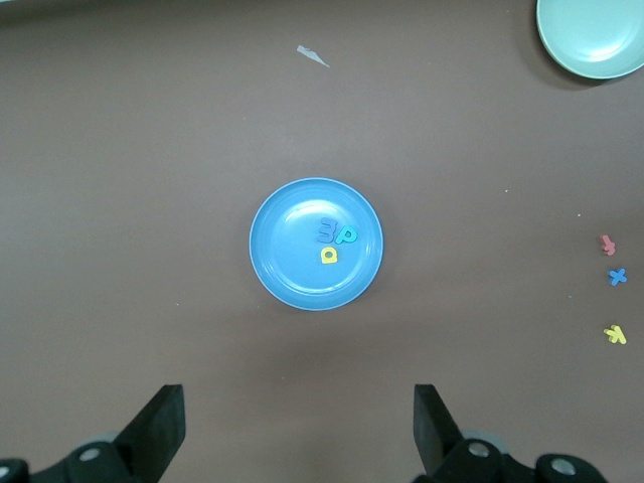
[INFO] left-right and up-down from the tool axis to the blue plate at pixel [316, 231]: 4 millimetres to the left, 46 millimetres up
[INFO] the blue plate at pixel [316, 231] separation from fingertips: 436 millimetres
